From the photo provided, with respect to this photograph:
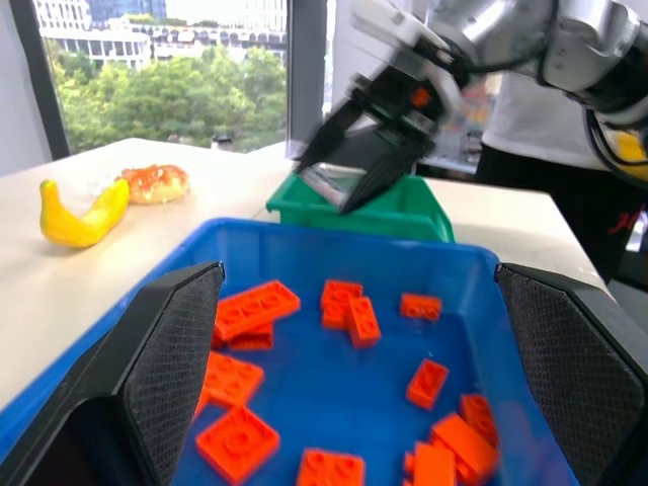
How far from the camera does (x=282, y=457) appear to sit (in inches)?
8.19

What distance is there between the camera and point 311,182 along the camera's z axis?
282 mm

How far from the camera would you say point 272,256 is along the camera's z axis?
1.077ft

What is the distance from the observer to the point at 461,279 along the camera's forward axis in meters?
0.310

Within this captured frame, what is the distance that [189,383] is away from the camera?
0.077 meters

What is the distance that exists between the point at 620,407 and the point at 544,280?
29 mm

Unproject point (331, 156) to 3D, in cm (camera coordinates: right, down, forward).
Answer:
(0.5, -6.6, 28.2)

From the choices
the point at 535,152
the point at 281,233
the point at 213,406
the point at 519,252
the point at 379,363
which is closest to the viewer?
the point at 213,406

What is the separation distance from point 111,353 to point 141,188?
0.495 m

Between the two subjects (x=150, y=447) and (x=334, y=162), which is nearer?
(x=150, y=447)

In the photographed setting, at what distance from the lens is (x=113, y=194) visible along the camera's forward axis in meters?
0.456

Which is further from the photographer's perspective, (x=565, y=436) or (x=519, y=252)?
(x=519, y=252)

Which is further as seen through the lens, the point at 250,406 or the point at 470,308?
the point at 470,308

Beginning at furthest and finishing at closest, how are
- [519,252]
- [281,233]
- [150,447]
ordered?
[519,252]
[281,233]
[150,447]

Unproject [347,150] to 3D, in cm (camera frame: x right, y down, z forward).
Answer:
(1.6, -6.8, 27.5)

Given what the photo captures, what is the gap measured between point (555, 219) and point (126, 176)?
22.70 inches

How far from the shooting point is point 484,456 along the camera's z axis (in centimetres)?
20.1

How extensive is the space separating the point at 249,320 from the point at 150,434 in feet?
0.656

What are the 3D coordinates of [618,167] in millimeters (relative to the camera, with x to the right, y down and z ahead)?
(278, -78, 371)

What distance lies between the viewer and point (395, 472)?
0.206m

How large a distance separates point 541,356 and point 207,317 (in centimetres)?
7.1

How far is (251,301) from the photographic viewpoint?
0.919 feet

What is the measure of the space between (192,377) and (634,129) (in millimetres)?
372
